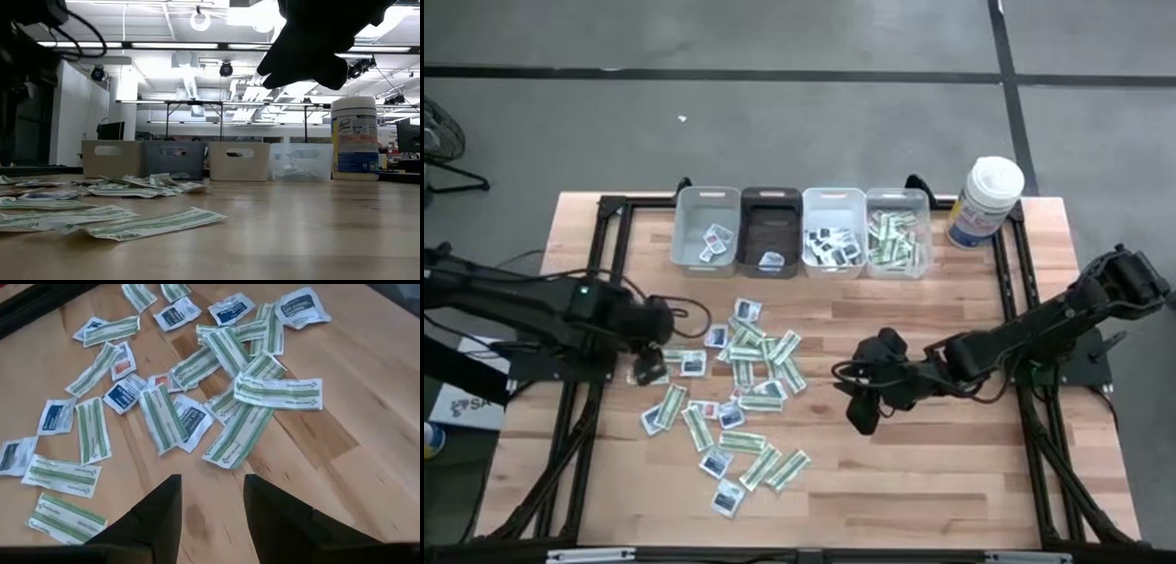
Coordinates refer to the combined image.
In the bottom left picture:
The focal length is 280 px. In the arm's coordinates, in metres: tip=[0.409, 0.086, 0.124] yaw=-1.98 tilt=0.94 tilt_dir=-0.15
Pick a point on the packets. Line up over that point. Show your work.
Packets: pixel (167, 411)
Spot straight below the gripper: (257, 540)
Gap right in the picture ~ -0.078 m
Gap up in the picture ~ 0.133 m
Picture right, in the arm's axes = (cos(yaw), sin(yaw)) = (cos(-1.98), sin(-1.98)) = (-0.398, -0.917)
Picture up, in the arm's axes = (-sin(yaw), cos(yaw)) = (0.917, -0.398)
Move = gap right * picture right + gap up * picture up = -0.078 * (-0.398, -0.917) + 0.133 * (0.917, -0.398) = (0.153, 0.019) m
Goal = tip + move = (0.409, 0.086) + (0.153, 0.019) = (0.562, 0.105) m
Length of the move = sqrt(0.153**2 + 0.019**2) = 0.154 m
Lined up before the move (within 0.02 m)? 0.154 >= 0.02, so no
